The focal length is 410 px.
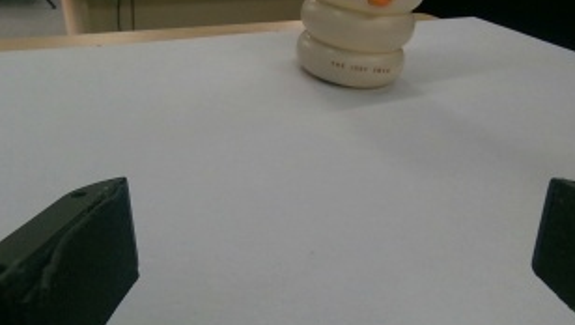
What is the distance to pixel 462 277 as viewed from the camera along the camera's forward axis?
0.192 metres

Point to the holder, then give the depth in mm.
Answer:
(359,25), 335 mm

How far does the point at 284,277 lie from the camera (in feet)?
0.590

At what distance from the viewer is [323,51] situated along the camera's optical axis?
1.178 feet

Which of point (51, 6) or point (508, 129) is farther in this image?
point (51, 6)

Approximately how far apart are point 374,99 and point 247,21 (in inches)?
59.23

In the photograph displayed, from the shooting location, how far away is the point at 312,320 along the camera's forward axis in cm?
16.3

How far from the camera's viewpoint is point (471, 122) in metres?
0.341

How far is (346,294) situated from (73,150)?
0.588ft

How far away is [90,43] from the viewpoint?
428 mm

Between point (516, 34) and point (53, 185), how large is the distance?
2.078 feet

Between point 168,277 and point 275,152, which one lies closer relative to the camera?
point 168,277

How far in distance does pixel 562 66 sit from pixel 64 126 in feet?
1.821

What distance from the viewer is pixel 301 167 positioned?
0.836ft

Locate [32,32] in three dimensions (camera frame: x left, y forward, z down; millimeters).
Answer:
(1496, 2424, -760)

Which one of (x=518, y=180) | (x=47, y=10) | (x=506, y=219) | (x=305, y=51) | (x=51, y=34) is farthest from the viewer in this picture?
(x=47, y=10)

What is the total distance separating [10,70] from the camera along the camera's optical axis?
32.4cm

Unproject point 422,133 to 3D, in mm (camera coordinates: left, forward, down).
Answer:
(-104, 313, -22)
